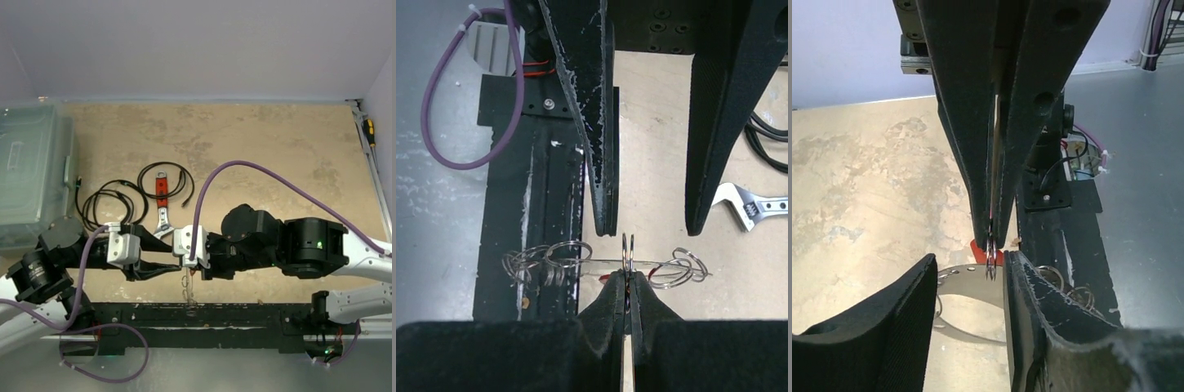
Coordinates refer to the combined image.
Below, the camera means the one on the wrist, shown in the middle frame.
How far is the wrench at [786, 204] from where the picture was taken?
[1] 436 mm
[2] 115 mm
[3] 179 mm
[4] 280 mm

[1]

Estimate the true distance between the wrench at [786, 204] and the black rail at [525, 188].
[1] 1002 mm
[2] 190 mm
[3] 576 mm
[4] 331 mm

[4]

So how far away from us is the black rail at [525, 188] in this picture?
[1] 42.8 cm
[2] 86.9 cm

[1]

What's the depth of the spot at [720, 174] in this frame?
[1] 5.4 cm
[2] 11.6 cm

[2]

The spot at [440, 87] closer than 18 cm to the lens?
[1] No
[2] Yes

[1]

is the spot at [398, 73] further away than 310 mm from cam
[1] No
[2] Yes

[2]

